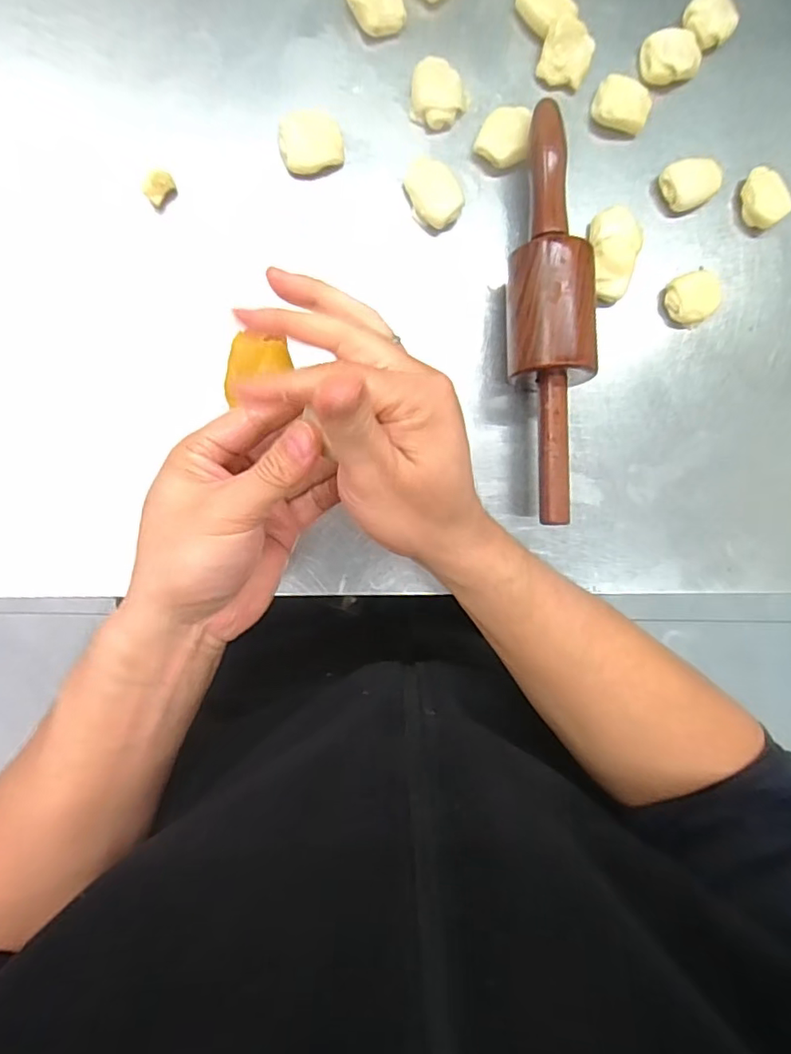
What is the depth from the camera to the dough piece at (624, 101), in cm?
42.2
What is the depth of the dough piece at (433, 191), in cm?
40.6
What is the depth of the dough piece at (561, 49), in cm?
41.3
